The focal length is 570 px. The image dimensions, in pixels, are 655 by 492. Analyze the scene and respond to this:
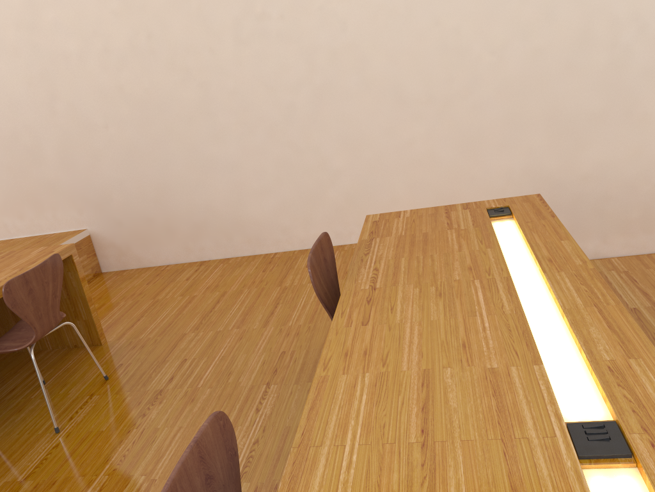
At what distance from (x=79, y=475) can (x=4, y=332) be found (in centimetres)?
155

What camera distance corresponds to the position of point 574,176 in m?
3.76

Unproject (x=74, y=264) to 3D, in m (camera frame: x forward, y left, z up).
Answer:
(3.08, 1.37, -0.10)

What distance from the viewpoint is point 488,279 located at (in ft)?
5.59

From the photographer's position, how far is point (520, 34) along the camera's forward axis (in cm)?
352

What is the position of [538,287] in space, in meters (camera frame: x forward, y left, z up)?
(1.65, -0.61, -0.12)

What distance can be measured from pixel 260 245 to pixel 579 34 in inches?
101

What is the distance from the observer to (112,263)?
454 cm

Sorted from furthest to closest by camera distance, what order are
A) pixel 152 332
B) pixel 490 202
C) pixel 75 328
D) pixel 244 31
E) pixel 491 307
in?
pixel 244 31 > pixel 152 332 > pixel 75 328 > pixel 490 202 > pixel 491 307

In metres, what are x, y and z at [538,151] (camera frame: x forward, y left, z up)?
(3.74, -1.39, 0.62)

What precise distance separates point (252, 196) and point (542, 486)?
3450 millimetres

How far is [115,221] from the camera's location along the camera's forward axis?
4413mm

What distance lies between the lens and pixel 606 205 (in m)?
3.79

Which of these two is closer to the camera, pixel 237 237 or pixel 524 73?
pixel 524 73

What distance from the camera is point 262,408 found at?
2350 mm

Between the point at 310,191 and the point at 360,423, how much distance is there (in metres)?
3.03

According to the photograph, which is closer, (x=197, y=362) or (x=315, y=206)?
(x=197, y=362)

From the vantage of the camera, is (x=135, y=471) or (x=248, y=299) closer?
(x=135, y=471)

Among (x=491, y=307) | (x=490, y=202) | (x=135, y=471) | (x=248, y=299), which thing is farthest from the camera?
(x=248, y=299)

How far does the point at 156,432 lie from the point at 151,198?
236 cm

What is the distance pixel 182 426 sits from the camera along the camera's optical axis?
2.33 meters

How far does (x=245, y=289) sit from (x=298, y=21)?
1777 millimetres

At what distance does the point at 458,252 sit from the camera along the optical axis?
195 cm
